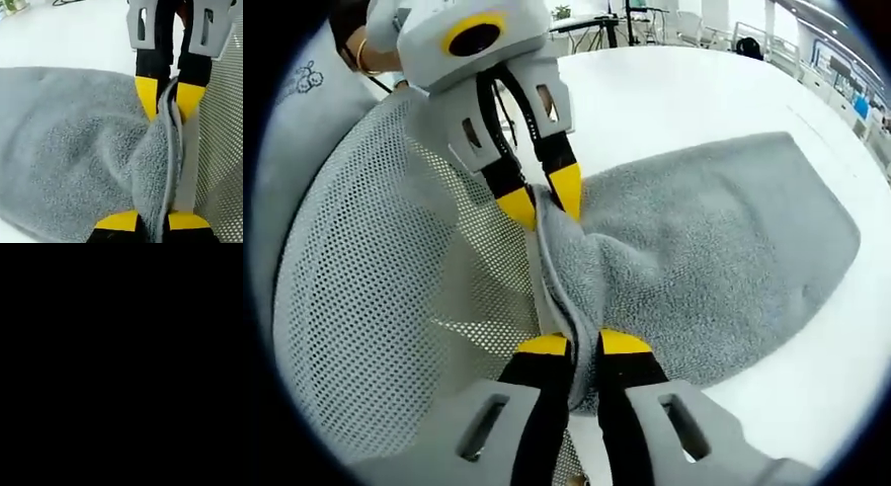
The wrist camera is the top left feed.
- Point (117, 91) — depth? Measure in inches. A rough figure will do.
- 7 in.
- How much further from the camera does point (122, 123) appear to be than point (199, 10)? Measure in inches. A rough figure will do.
- 2 in.
- Is the grey towel at (46, 143) less than 9 in from the camera? Reply YES or NO.
- YES.
- How far does point (125, 156) sit from the grey towel at (46, 143)? Measure in inches. A rough figure will do.
- 3 in.
- Of point (125, 156) and point (29, 57), which is a longer way from the camera?
- Point (29, 57).
- depth check: point (130, 153) vs point (177, 28), which is farther
- Point (177, 28).
- How long would a straight line from point (130, 153) to point (117, 91) be? Measure in inches. A rough figure will do.
- 3 in.
